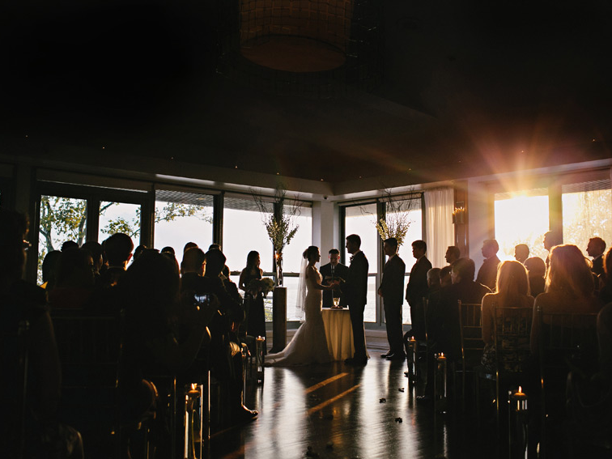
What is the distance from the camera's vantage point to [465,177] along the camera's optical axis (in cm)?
930

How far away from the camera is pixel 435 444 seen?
3.69m

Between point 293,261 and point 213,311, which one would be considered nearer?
point 213,311

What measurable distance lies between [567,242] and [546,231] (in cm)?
37

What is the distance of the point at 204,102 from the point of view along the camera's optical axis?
24.5 ft

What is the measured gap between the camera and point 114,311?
2713mm

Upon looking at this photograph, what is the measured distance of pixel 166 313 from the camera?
2727 mm

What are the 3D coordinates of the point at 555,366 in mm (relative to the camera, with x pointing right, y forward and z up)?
(1284, 2834, -703)

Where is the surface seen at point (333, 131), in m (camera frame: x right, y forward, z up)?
(0.43, 8.79, 1.56)

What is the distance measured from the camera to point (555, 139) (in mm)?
8096

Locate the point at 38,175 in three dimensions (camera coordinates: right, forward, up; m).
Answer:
(-3.99, 8.27, 0.81)

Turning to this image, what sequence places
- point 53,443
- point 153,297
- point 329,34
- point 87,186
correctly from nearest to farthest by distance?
point 53,443, point 153,297, point 329,34, point 87,186

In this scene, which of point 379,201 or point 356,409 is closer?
point 356,409

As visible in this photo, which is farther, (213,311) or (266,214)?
(266,214)

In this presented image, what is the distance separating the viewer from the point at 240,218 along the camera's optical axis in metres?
11.3

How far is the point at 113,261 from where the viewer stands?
3838 millimetres

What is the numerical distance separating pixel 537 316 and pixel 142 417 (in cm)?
203

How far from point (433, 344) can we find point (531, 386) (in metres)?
1.59

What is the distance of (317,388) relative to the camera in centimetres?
586

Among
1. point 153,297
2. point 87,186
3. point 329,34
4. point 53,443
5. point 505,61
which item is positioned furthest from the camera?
point 87,186

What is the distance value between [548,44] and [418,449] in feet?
13.7

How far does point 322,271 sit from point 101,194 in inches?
151

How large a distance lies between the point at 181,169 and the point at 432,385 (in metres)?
5.93
